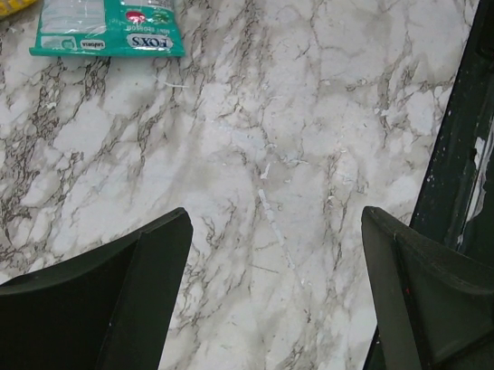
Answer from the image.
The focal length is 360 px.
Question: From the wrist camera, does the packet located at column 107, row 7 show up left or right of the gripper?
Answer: For the packet located at column 107, row 7, it's left.

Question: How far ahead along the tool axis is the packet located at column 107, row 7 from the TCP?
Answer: Approximately 26.2 centimetres.

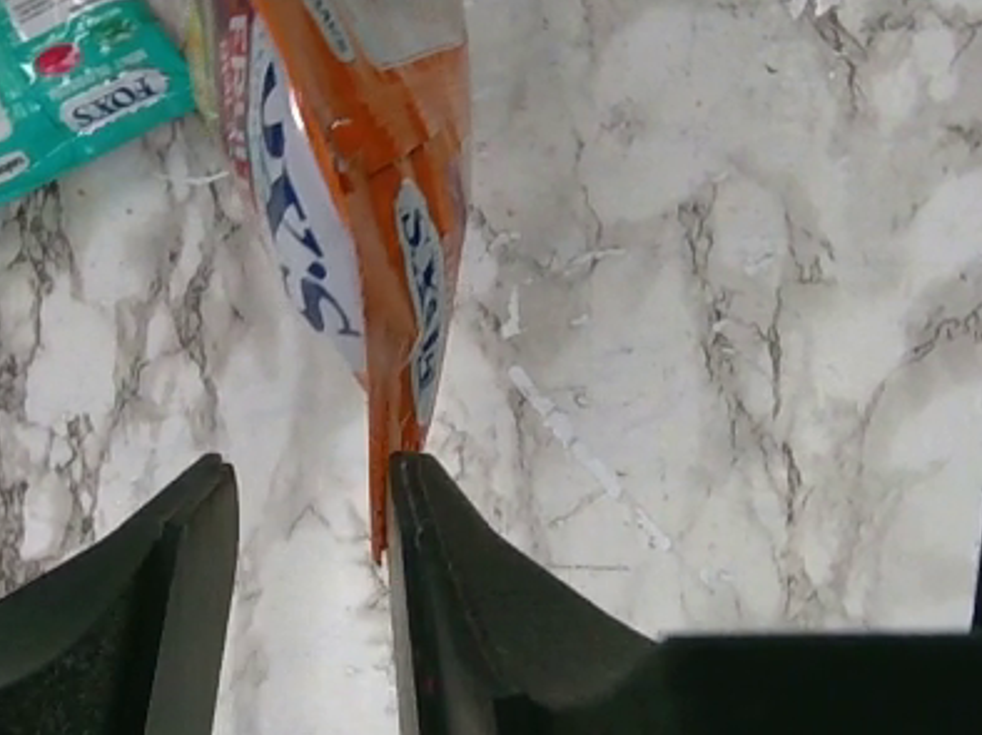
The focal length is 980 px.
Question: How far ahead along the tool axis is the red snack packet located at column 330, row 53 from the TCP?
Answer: Approximately 5.5 centimetres.

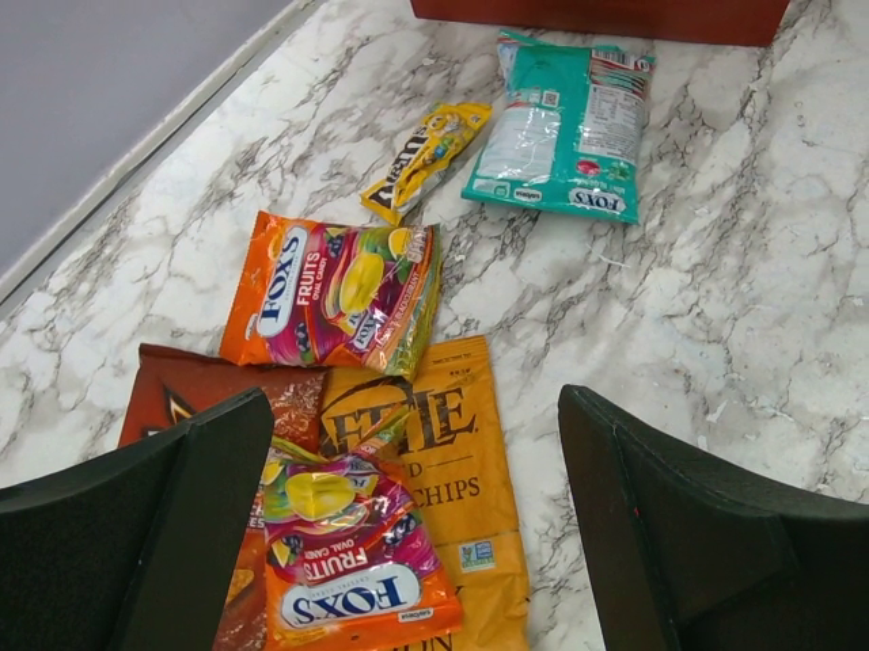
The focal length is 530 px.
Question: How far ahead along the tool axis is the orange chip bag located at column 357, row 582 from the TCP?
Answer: Approximately 1.3 centimetres.

